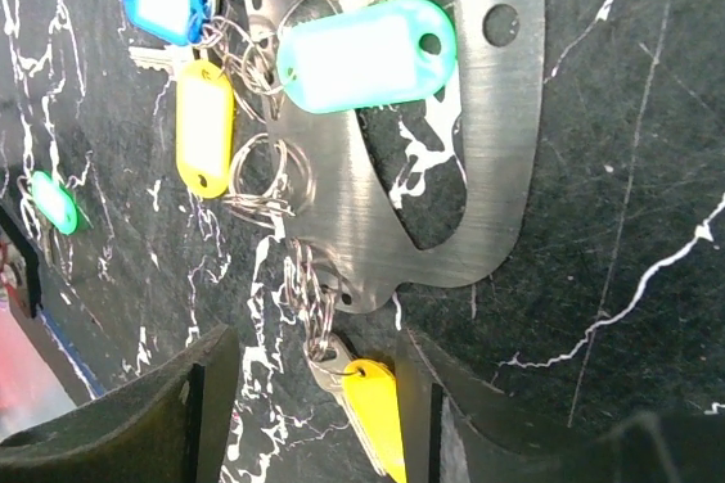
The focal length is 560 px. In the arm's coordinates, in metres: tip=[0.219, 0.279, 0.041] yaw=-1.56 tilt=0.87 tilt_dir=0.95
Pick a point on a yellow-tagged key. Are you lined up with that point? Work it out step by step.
Yellow-tagged key: pixel (375, 412)
Going straight down, the gripper lands at: (375, 305)
Offset right in the image ≈ 0.004 m
Offset up in the image ≈ -0.035 m
Image right, in the arm's axes = (cos(yaw), sin(yaw)) = (cos(-1.56), sin(-1.56)) = (0.011, -1.000)
Image up, in the arm's axes = (-sin(yaw), cos(yaw)) = (1.000, 0.011)
Move = offset right * image right + offset up * image up = 0.004 * (0.011, -1.000) + (-0.035) * (1.000, 0.011) = (-0.035, -0.004) m
Goal = tip + move = (0.219, 0.279) + (-0.035, -0.004) = (0.184, 0.275) m
Length of the move = sqrt((-0.035)^2 + (-0.004)^2) = 0.035 m
Lined up (within 0.02 m)? 0.035 >= 0.02, so no
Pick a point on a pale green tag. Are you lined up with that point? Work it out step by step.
Pale green tag: pixel (366, 54)
Going straight down, the gripper lands at: (375, 305)
Offset right in the image ≈ 0.002 m
Offset up in the image ≈ 0.071 m
Image right, in the arm's axes = (cos(yaw), sin(yaw)) = (cos(-1.56), sin(-1.56)) = (0.011, -1.000)
Image up, in the arm's axes = (-sin(yaw), cos(yaw)) = (1.000, 0.011)
Move = offset right * image right + offset up * image up = 0.002 * (0.011, -1.000) + 0.071 * (1.000, 0.011) = (0.071, -0.001) m
Goal = tip + move = (0.219, 0.279) + (0.071, -0.001) = (0.290, 0.278) m
Length of the move = sqrt(0.071^2 + (-0.001)^2) = 0.071 m
Lined up (within 0.02 m)? 0.071 >= 0.02, so no
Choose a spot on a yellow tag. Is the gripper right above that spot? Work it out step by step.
Yellow tag: pixel (203, 126)
Going straight down, the gripper lands at: (375, 305)
Offset right in the image ≈ -0.072 m
Offset up in the image ≈ 0.046 m
Image right, in the arm's axes = (cos(yaw), sin(yaw)) = (cos(-1.56), sin(-1.56)) = (0.011, -1.000)
Image up, in the arm's axes = (-sin(yaw), cos(yaw)) = (1.000, 0.011)
Move = offset right * image right + offset up * image up = -0.072 * (0.011, -1.000) + 0.046 * (1.000, 0.011) = (0.045, 0.073) m
Goal = tip + move = (0.219, 0.279) + (0.045, 0.073) = (0.264, 0.352) m
Length of the move = sqrt(0.045^2 + 0.073^2) = 0.086 m
Lined up (within 0.02 m)? 0.086 >= 0.02, so no
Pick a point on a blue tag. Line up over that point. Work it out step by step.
Blue tag: pixel (162, 0)
Going straight down, the gripper lands at: (375, 305)
Offset right in the image ≈ -0.087 m
Offset up in the image ≈ 0.085 m
Image right, in the arm's axes = (cos(yaw), sin(yaw)) = (cos(-1.56), sin(-1.56)) = (0.011, -1.000)
Image up, in the arm's axes = (-sin(yaw), cos(yaw)) = (1.000, 0.011)
Move = offset right * image right + offset up * image up = -0.087 * (0.011, -1.000) + 0.085 * (1.000, 0.011) = (0.084, 0.088) m
Goal = tip + move = (0.219, 0.279) + (0.084, 0.088) = (0.303, 0.367) m
Length of the move = sqrt(0.084^2 + 0.088^2) = 0.122 m
Already lined up (within 0.02 m)? 0.122 >= 0.02, so no
